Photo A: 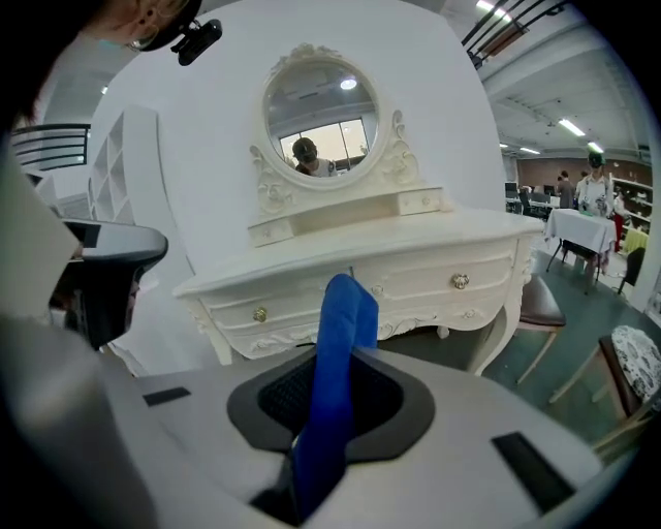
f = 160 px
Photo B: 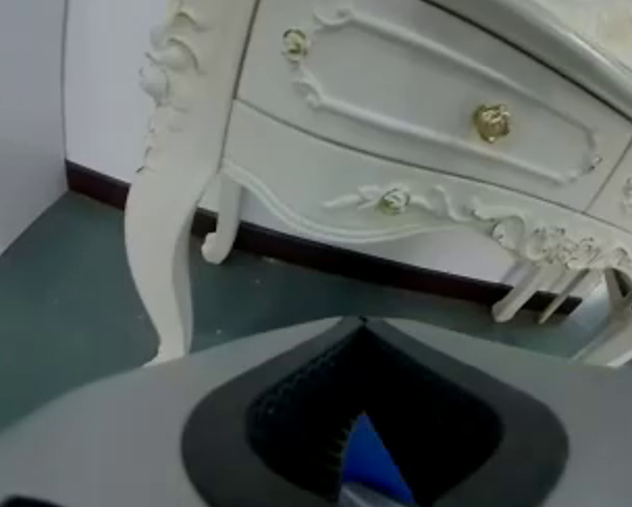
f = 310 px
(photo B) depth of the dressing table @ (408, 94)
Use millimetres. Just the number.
200
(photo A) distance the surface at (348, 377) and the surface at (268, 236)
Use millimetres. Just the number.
548
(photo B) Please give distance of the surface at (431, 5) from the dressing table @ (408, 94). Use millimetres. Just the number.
66
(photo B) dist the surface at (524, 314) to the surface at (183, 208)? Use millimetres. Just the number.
1224
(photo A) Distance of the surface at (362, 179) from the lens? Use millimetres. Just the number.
547
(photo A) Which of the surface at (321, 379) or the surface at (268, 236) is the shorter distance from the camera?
surface at (321, 379)
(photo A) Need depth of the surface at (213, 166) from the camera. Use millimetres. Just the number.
561
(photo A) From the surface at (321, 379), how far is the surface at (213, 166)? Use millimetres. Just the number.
931
